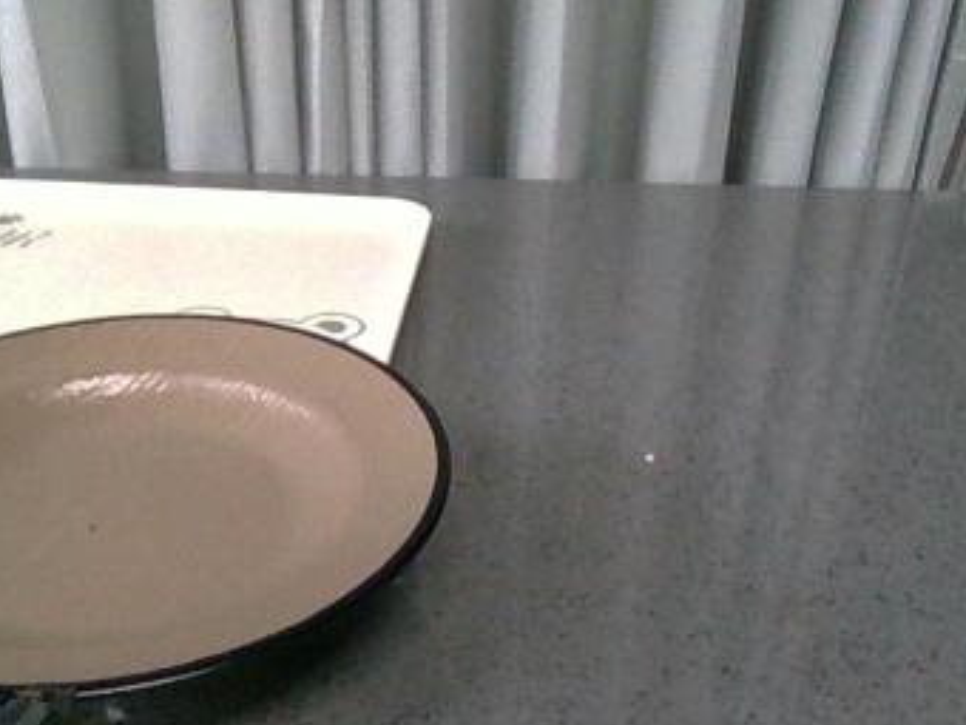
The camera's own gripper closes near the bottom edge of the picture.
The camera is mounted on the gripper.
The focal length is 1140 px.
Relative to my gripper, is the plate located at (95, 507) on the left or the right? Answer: left
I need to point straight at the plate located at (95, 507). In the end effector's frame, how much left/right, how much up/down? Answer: 0.126 m left, then 0.143 m down
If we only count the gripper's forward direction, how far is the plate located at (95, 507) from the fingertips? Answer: ~0.262 m
